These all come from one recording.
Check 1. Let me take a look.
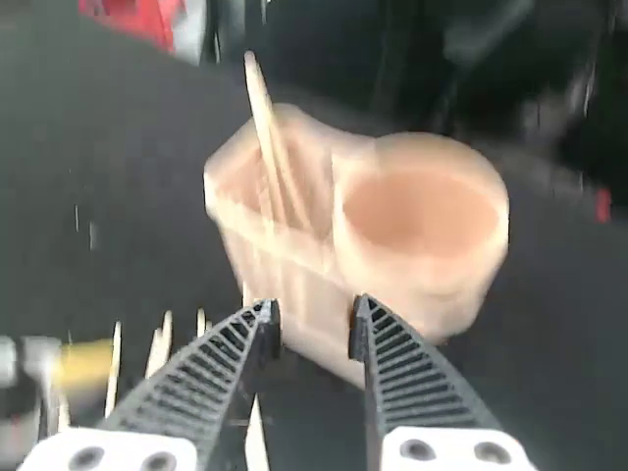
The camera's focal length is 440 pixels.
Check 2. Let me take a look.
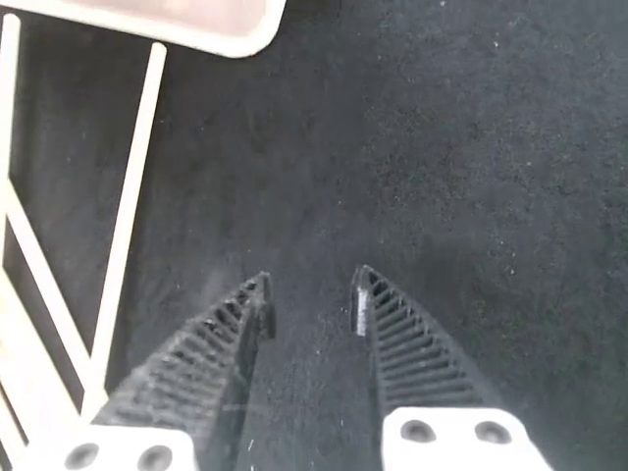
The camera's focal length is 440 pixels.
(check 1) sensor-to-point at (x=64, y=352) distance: 33.4 centimeters
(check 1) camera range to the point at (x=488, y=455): 7.5 centimeters
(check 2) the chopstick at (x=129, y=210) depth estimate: 17.8 centimeters
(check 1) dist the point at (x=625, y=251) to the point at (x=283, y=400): 28.9 centimeters
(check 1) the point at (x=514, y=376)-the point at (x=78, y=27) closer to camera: the point at (x=514, y=376)
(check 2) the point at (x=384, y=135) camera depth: 18.1 centimeters
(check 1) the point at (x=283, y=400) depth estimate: 31.4 centimeters
